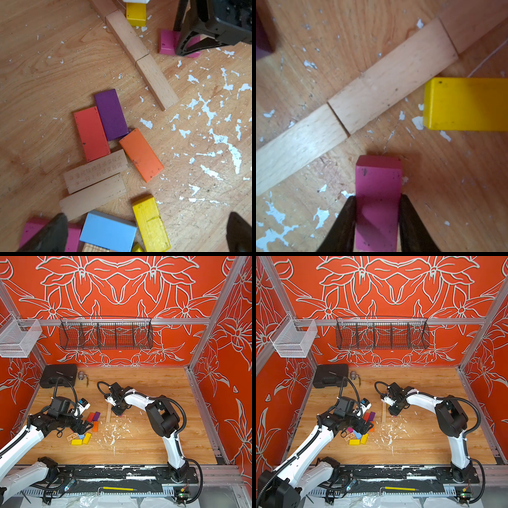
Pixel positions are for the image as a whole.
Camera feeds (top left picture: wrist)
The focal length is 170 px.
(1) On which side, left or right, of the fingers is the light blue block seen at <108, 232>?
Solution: left
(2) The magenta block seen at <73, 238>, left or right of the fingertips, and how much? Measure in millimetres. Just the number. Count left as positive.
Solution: 84
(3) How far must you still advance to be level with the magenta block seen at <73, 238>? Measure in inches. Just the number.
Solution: 2.2
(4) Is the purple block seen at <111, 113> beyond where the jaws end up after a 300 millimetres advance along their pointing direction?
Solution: No
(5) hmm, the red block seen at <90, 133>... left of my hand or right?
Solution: left
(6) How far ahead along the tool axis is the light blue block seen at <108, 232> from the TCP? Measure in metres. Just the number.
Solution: 0.062
